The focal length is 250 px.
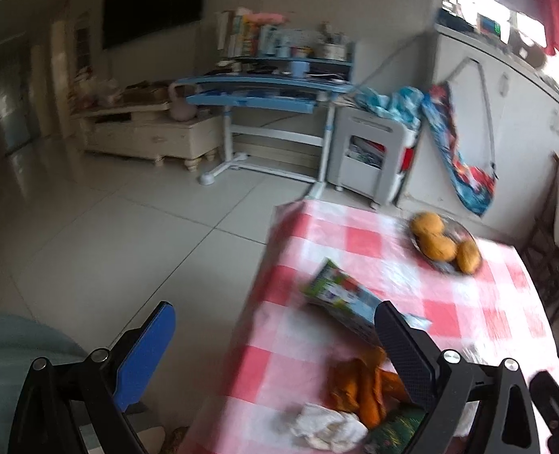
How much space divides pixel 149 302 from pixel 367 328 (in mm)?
725

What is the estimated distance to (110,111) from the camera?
1389 millimetres

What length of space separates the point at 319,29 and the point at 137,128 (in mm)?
1283

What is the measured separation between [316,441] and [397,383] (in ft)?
0.28

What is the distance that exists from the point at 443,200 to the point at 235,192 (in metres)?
1.09

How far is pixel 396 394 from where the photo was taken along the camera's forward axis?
6.34 inches

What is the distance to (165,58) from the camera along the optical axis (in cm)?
138.4

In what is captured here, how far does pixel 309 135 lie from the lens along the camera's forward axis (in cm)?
122.8

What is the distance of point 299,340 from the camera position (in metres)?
0.22

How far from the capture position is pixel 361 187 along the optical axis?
119.5 centimetres

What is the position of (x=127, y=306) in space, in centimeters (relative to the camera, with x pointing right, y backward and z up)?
(-50.1, -67.5, -25.9)

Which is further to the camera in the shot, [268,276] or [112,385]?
[268,276]

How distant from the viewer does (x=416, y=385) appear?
0.06 m

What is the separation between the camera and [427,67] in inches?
34.45

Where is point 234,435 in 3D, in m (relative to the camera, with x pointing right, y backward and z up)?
(-0.035, -0.142, -0.165)

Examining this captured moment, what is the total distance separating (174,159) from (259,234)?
3.236ft

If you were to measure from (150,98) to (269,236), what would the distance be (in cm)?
147.1

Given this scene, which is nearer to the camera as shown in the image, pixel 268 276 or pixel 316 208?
pixel 268 276

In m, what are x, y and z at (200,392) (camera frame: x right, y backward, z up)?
(-0.197, -0.502, -0.418)

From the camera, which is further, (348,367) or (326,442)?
(348,367)

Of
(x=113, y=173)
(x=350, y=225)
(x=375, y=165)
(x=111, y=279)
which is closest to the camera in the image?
(x=350, y=225)

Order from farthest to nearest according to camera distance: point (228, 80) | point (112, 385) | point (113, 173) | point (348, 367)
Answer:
point (113, 173), point (228, 80), point (348, 367), point (112, 385)

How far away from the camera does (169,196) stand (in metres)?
1.20
